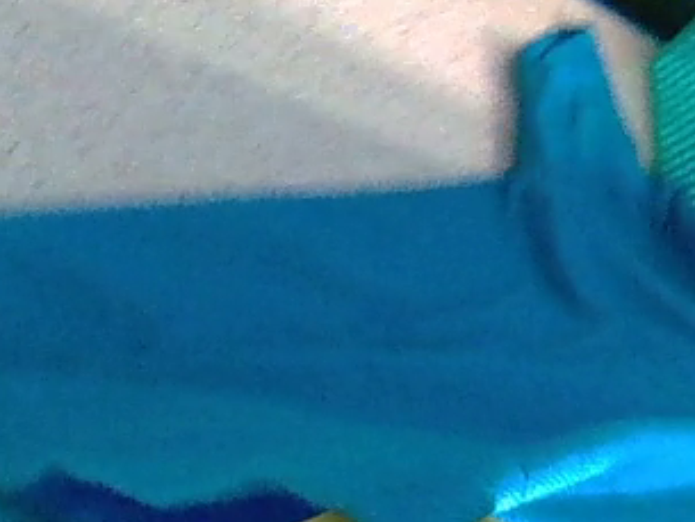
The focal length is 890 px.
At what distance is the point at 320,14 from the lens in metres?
0.537

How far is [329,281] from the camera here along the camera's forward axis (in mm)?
467

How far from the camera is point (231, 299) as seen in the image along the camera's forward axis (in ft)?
1.419

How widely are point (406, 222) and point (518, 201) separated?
9.6cm

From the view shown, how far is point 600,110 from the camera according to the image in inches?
25.27

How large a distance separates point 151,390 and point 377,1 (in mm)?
311

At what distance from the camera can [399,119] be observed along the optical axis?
0.555m

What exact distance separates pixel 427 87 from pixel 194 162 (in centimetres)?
18.4

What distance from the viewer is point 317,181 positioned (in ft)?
1.660

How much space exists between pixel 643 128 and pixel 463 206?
0.242 metres

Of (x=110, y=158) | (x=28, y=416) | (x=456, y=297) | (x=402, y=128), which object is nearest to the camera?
(x=28, y=416)

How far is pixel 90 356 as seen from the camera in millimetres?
384

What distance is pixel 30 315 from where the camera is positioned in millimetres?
384

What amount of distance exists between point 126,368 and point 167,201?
9.6 cm

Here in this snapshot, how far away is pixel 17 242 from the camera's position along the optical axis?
397 mm

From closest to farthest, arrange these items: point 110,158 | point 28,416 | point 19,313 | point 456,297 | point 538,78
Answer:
point 28,416
point 19,313
point 110,158
point 456,297
point 538,78

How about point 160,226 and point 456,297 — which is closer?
point 160,226

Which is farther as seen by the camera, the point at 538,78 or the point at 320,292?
the point at 538,78

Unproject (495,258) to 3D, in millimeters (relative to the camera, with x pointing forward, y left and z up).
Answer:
(535, -90, 2)

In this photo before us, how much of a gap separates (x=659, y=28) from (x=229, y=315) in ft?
1.753

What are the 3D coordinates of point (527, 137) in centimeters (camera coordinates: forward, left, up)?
(60.8, -12.5, 8.6)

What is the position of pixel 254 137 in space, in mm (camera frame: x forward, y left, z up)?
(487, 51, 68)
